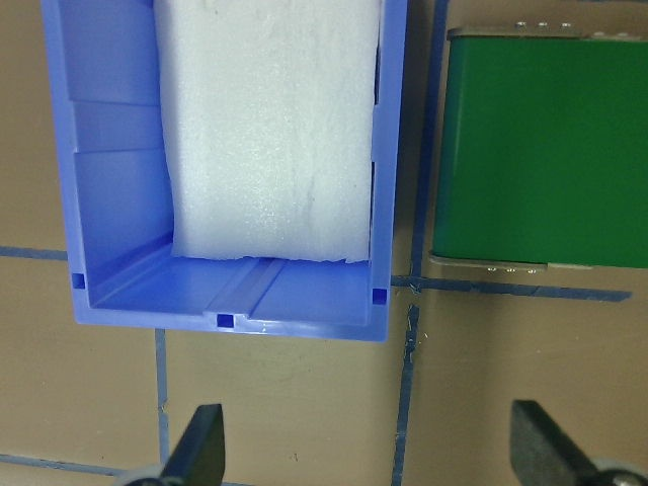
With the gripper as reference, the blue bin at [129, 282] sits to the left.
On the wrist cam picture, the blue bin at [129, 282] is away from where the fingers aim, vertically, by 1 centimeter up.
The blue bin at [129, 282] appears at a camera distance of 34 centimeters.
